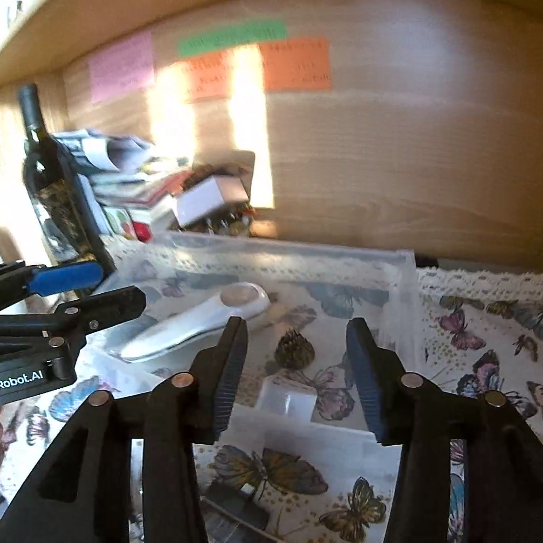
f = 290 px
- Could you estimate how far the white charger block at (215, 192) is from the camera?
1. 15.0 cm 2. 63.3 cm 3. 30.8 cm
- 3.
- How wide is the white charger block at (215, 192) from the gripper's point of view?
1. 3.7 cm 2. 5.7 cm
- 1.
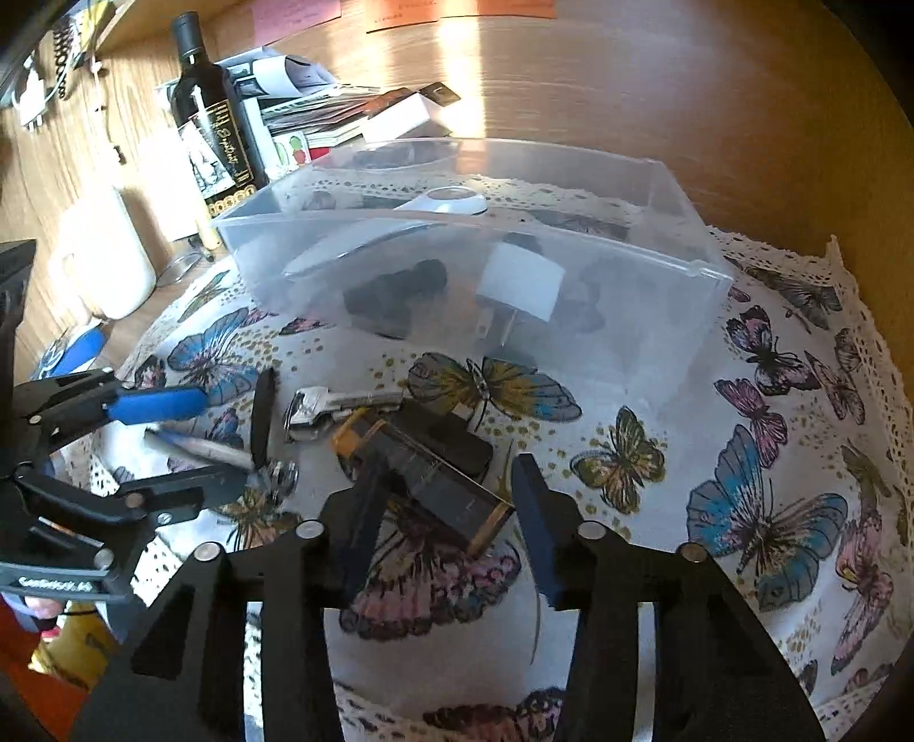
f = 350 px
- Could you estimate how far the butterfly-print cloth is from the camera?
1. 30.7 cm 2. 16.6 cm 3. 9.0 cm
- 3.
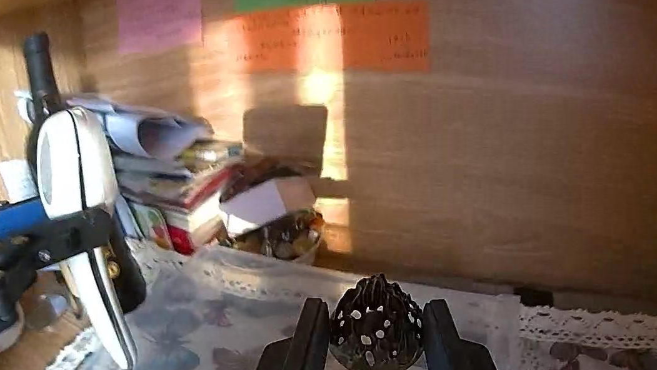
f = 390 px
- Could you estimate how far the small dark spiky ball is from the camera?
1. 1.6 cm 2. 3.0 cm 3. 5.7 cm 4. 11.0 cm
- 4.
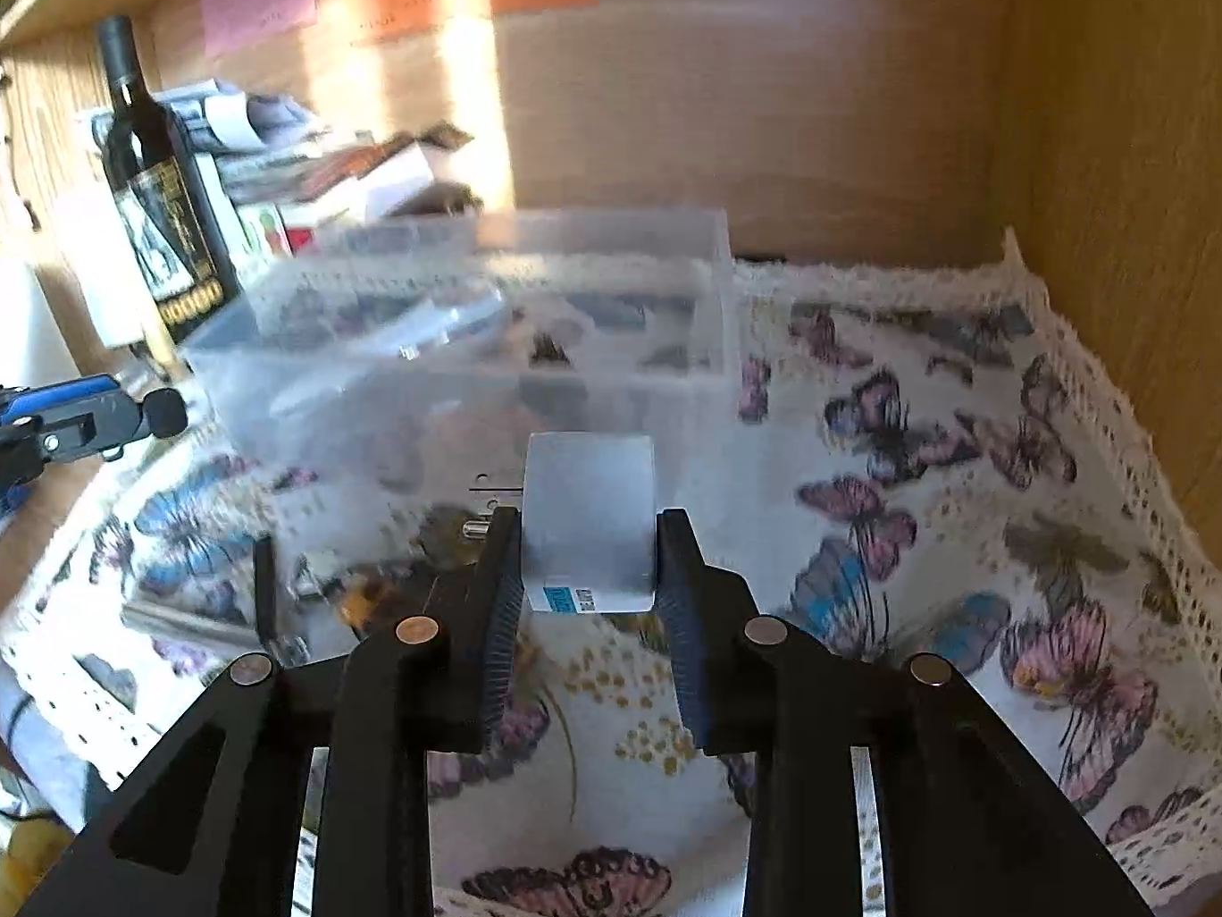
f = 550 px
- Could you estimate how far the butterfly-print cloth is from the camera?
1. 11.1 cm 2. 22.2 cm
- 2.
